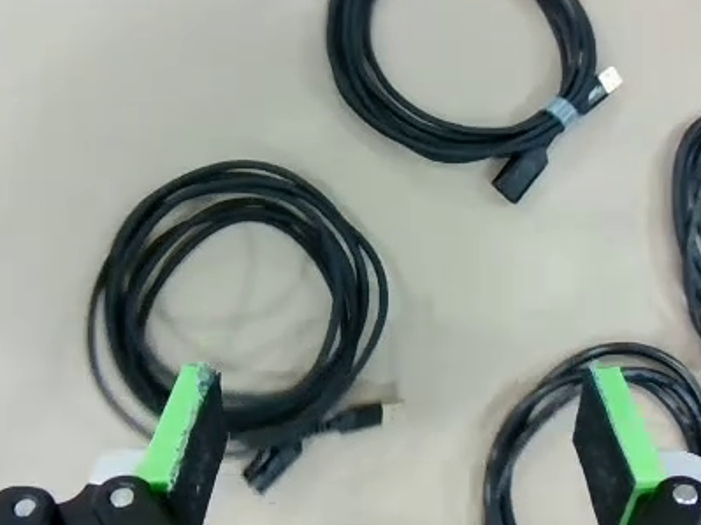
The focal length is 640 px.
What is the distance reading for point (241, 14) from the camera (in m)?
0.33

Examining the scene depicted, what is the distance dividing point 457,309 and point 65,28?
269 millimetres

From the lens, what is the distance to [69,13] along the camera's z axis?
0.32 m

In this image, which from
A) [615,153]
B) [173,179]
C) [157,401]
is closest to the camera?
[157,401]

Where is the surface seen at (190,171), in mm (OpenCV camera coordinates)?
(-83, -47, 320)

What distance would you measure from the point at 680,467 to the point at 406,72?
0.900ft

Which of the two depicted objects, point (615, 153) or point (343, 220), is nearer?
point (343, 220)

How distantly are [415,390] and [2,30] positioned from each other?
1.021 feet

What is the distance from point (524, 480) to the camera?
32.1 cm

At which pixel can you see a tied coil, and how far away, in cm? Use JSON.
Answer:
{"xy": [464, 41], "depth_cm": 34.1}

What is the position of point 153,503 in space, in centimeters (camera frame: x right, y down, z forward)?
(-3.6, 4.4, 10.6)

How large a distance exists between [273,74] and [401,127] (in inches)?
2.96

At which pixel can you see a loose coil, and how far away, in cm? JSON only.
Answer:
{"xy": [239, 302], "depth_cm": 31.7}

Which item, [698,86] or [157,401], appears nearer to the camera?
[157,401]

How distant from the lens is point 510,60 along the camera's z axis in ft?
1.12

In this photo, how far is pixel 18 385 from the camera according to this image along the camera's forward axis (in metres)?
0.30

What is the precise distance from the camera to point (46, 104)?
1.036 ft

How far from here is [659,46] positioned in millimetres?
354

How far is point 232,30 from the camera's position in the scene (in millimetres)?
329
